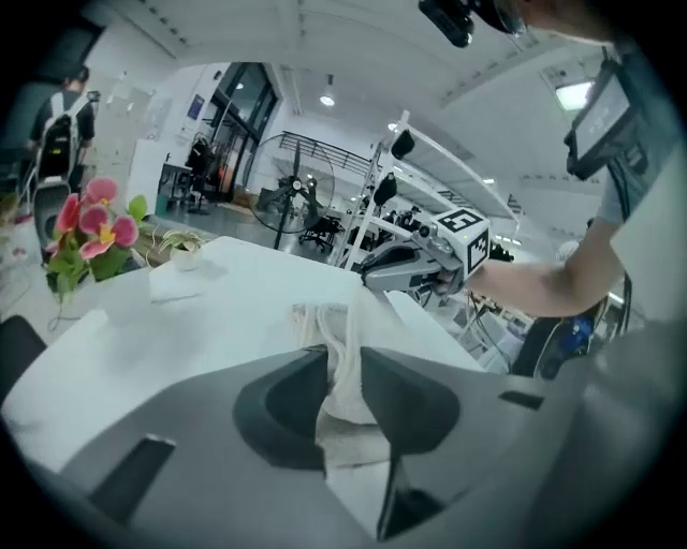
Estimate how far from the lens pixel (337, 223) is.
Roughly 2.70 m.
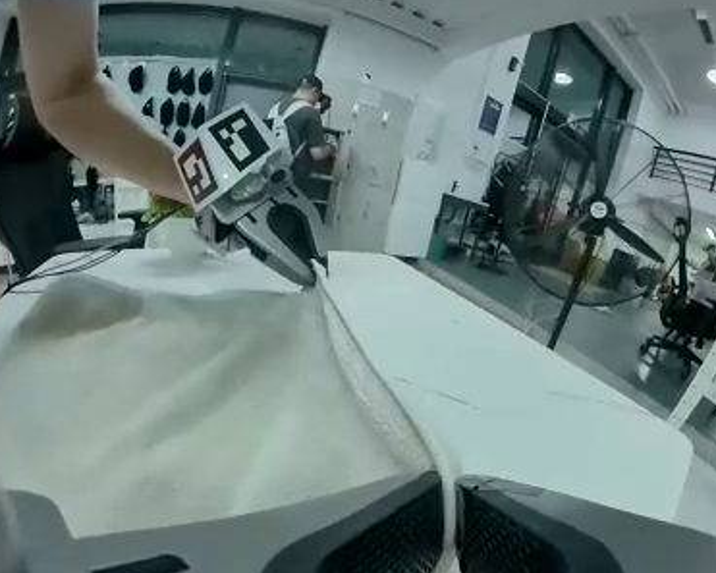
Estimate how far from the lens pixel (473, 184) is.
Roughly 3.56 m.
